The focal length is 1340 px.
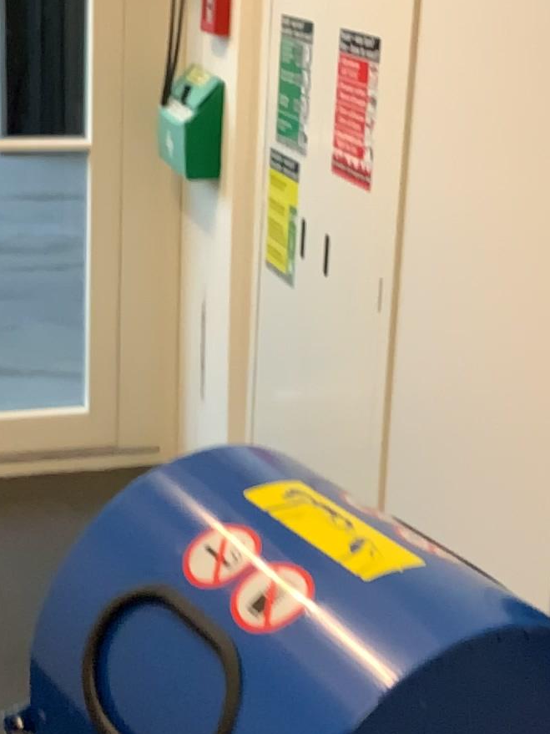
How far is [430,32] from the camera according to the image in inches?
88.5

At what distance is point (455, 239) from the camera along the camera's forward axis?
2.22 metres

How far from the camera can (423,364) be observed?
2.36 meters

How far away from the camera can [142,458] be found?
383 cm

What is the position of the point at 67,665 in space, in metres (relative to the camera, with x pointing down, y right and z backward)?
(0.26, -0.18, -1.18)

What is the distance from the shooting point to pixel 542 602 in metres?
2.03

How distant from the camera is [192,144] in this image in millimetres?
3362

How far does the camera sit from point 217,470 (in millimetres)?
1227

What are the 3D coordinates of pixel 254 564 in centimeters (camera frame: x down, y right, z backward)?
(16, -2, -109)

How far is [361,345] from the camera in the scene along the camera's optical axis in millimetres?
2618

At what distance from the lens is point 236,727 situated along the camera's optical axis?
1003mm
